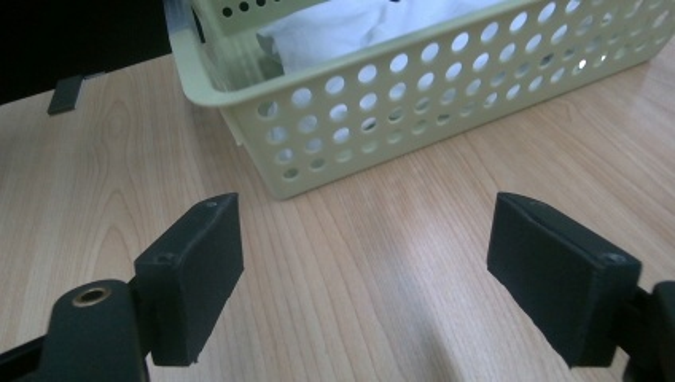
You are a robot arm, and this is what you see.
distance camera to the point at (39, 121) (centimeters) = 27.5
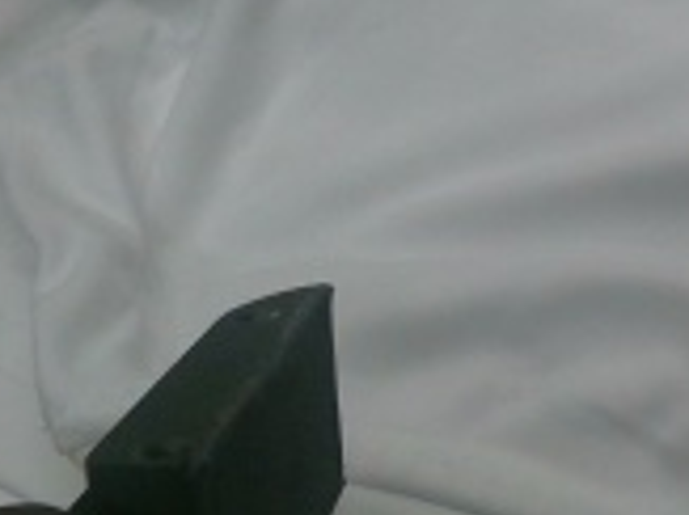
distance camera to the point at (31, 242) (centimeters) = 16.3
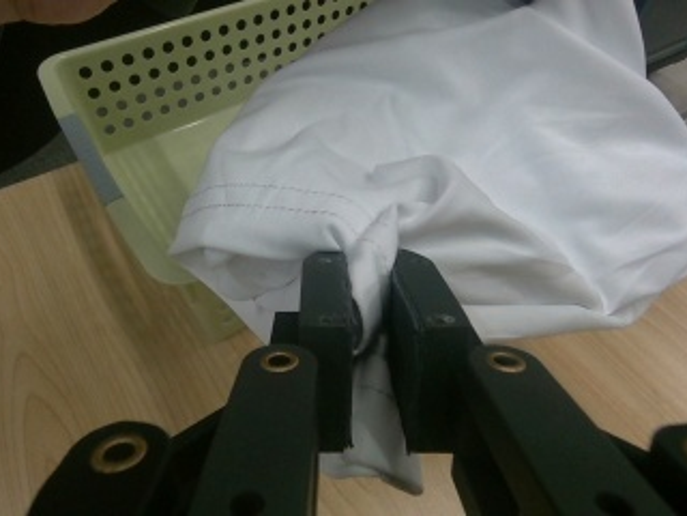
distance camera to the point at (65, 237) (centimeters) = 31.2
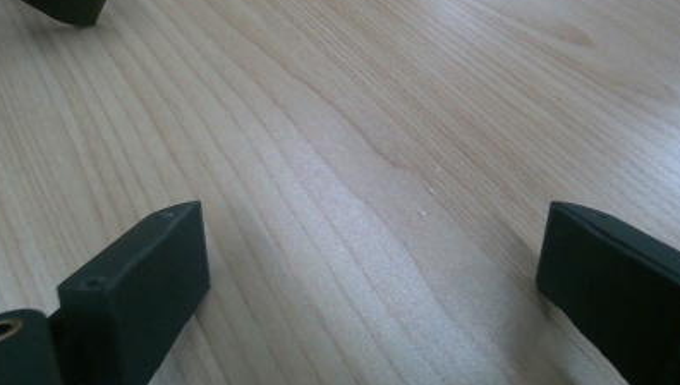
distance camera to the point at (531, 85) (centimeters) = 13.0
